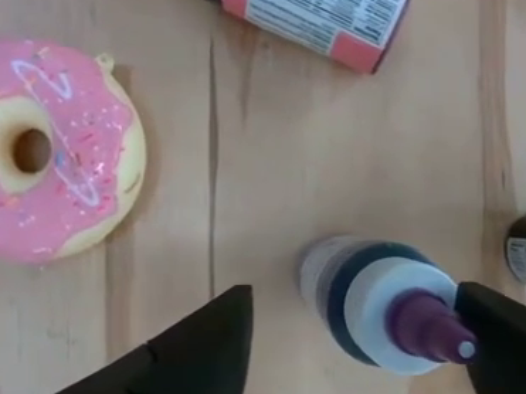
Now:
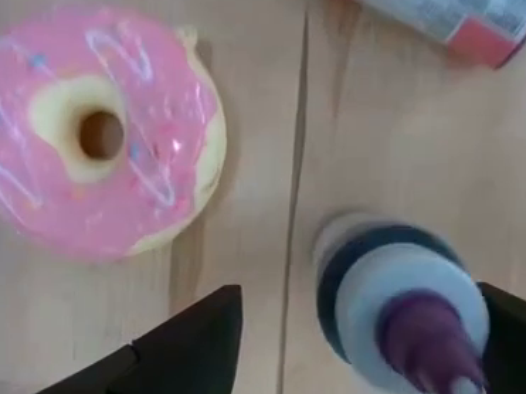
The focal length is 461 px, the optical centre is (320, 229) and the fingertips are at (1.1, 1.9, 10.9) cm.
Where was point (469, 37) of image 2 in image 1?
[345, 49]
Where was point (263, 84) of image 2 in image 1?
[176, 99]
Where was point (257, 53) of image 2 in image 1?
[170, 73]
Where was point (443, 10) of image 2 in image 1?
[318, 27]
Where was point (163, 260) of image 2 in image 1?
[98, 262]
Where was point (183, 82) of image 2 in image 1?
[101, 99]
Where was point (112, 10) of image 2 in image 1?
[35, 41]
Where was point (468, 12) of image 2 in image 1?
[339, 27]
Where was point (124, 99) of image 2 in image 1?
[48, 116]
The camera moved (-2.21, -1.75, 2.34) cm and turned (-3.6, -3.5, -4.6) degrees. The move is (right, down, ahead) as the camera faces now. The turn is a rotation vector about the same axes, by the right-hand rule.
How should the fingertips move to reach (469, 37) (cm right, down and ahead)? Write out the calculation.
Same point in image 1: (345, 49)
Lens distortion: small
Corrected for the turn = (345, 49) rotated by (3.6, 3.5, 4.6) degrees = (390, 17)
Parallax in x = 390 - 469 = -79 px
Pixels from centre = 390 - 320 = 70 px
Depth = (focal length · move right - pixels from centre · move ahead) / parallax = (461 · (-2.21) - 70 · 2.34) / (-79) = (-1018.81 - 163.8) / (-79) = -1182.61 / (-79) = 15.0 cm
Right of the camera = (x - centre x) · depth / focal length = (469 - 320) · 15.0 / 461 = 4.8 cm
Down from the camera = (y - centre y) · depth / focal length = (37 - 229) · 15.0 / 461 = -6.2 cm
From the fingertips = (right, down, depth) - fingertips = (4.8, -6.2, 15.0) - (1.1, 1.9, 10.9) = (3.7, -8.1, 4.1) cm
Is that point where the fingertips would close? no
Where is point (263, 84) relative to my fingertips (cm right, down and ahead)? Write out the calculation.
Same point in image 1: (176, 99)
Lens distortion: small
Corrected for the turn = (176, 99) rotated by (3.6, 3.5, 4.6) degrees = (216, 59)
Parallax in x = 216 - 263 = -47 px
Pixels from centre = 216 - 320 = -104 px
Depth = (focal length · move right - pixels from centre · move ahead) / parallax = (461 · (-2.21) - (-104) · 2.34) / (-47) = (-1018.81 - (-243.36)) / (-47) = -775.45 / (-47) = 16.5 cm
Right of the camera = (x - centre x) · depth / focal length = (263 - 320) · 16.5 / 461 = -2.0 cm
Down from the camera = (y - centre y) · depth / focal length = (84 - 229) · 16.5 / 461 = -5.2 cm
From the fingertips = (right, down, depth) - fingertips = (-2.0, -5.2, 16.5) - (1.1, 1.9, 10.9) = (-3.1, -7.1, 5.6) cm
Is that point where the fingertips would close? no
